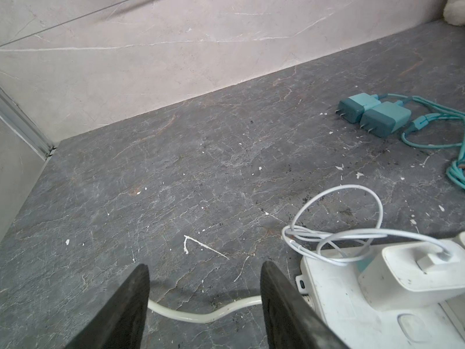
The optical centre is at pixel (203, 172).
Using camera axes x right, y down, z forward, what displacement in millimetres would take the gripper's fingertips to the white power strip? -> (162, 63, 52)
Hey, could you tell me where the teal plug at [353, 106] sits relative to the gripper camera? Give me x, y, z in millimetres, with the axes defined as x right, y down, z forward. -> (248, -93, 325)
